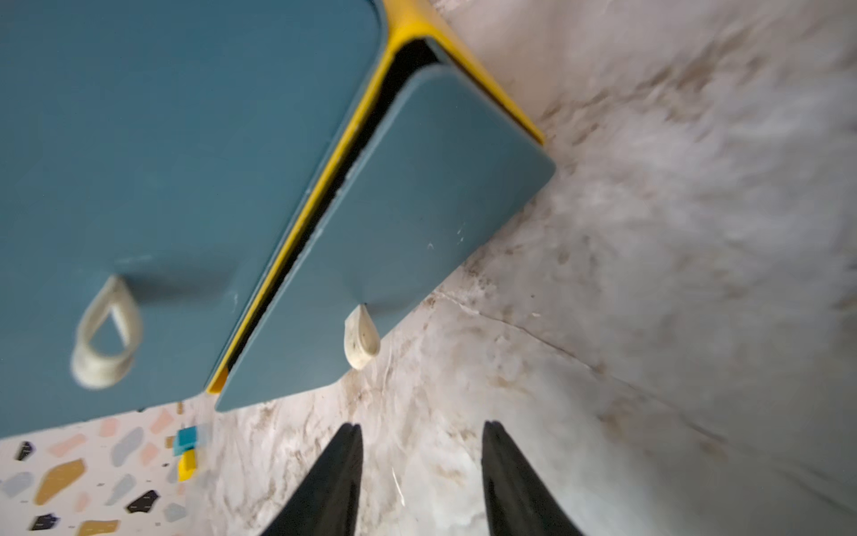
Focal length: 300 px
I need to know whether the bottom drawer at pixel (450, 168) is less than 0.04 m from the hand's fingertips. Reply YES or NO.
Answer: NO.
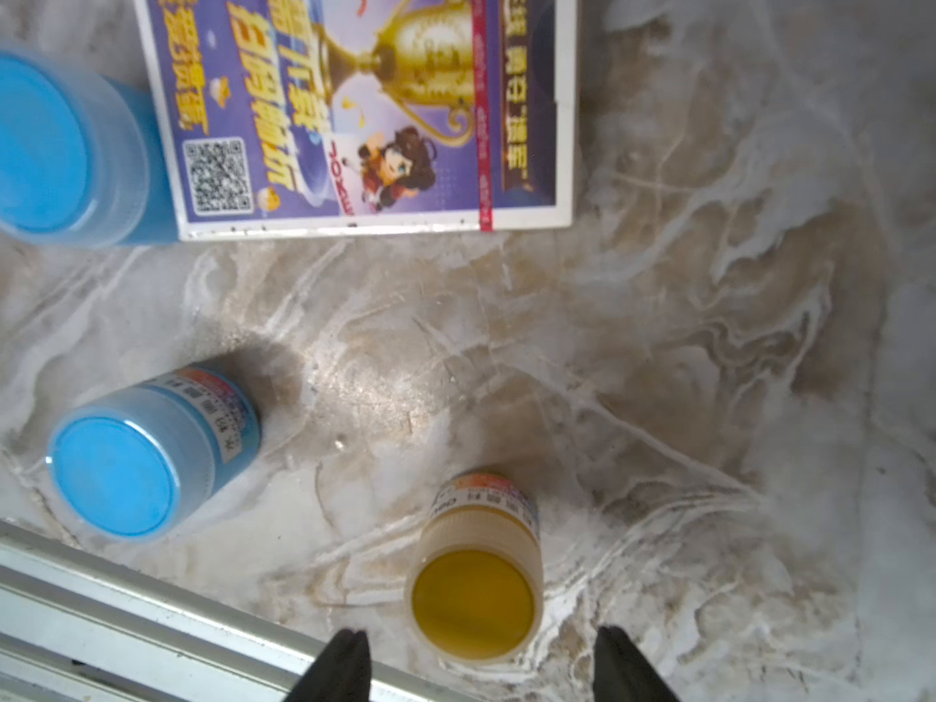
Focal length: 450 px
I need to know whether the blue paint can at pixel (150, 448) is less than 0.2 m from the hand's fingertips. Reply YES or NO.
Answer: YES.
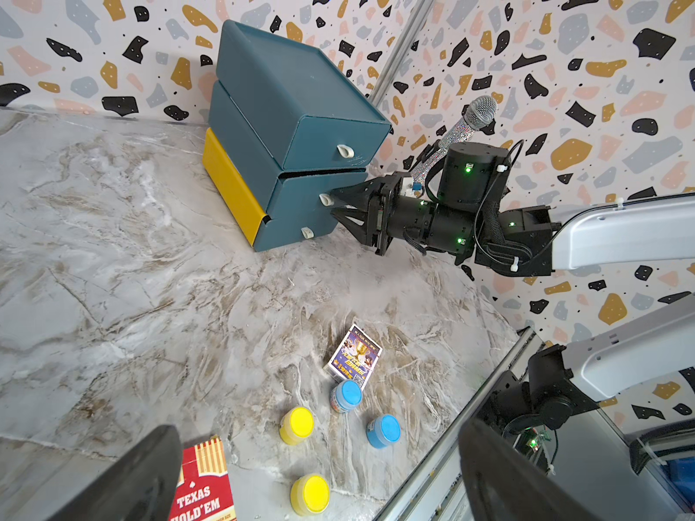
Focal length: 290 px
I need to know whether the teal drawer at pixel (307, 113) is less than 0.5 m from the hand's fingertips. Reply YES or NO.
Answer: YES.
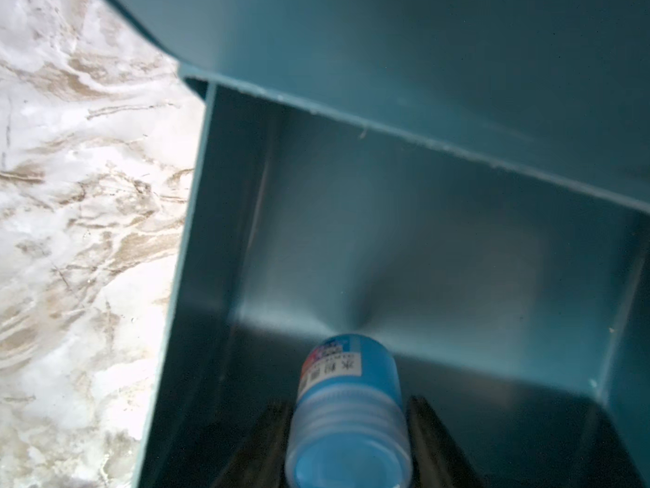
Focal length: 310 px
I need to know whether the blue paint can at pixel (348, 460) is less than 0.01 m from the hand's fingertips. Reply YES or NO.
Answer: NO.
